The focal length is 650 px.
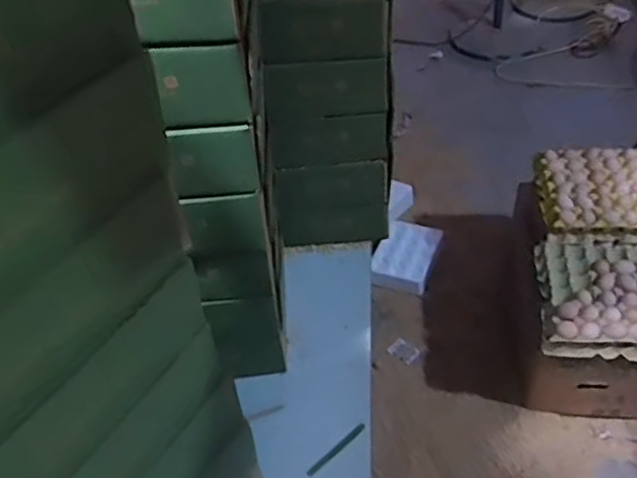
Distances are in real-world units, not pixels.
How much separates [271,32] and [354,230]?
38.2 cm

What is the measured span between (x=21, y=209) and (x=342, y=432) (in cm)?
62.7

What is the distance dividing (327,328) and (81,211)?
0.665 meters

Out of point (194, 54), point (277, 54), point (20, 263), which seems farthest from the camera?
point (277, 54)

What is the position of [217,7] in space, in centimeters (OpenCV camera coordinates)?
(-8.7, -20.0, 56.8)

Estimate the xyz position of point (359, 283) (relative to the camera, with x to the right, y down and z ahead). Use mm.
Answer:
(67, 73, 1071)

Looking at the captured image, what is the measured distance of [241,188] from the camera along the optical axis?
2.324 feet

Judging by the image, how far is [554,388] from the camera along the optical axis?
1686 mm

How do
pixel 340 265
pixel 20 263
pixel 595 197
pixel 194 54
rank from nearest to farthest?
pixel 20 263 → pixel 194 54 → pixel 340 265 → pixel 595 197

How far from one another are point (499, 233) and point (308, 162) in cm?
109.6

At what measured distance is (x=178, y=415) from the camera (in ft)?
1.958

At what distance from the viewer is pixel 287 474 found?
0.845 m

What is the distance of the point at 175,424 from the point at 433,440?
1.194 meters

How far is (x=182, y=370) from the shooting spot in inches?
22.69

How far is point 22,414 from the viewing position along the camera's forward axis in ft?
1.417

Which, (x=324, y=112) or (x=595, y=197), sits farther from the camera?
(x=595, y=197)

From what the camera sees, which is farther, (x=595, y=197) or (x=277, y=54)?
(x=595, y=197)

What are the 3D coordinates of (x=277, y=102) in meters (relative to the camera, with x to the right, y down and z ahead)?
(-0.059, -0.200, 0.958)

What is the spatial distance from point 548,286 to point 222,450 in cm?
106.5

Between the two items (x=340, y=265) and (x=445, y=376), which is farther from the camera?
(x=445, y=376)

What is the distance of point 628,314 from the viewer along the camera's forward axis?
1436 millimetres

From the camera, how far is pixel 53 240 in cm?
37.9

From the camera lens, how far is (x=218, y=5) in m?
0.567
